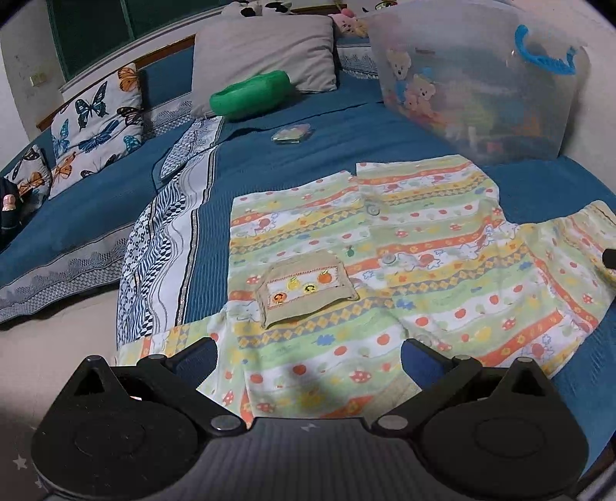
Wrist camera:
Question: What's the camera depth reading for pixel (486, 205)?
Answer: 26.3 centimeters

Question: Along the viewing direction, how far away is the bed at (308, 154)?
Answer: 44.1 centimeters

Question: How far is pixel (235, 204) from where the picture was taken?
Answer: 36.2 centimeters

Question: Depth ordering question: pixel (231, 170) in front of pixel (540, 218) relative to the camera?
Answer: No

